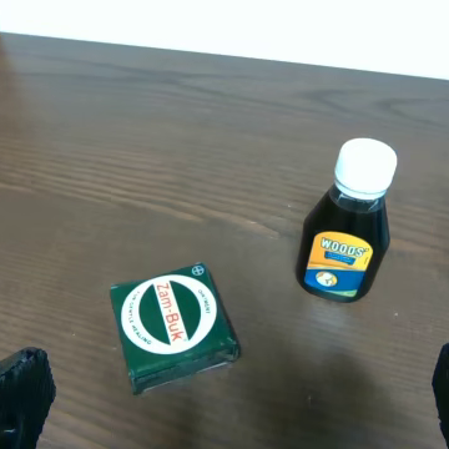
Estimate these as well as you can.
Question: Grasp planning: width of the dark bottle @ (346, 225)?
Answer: 4.6 centimetres

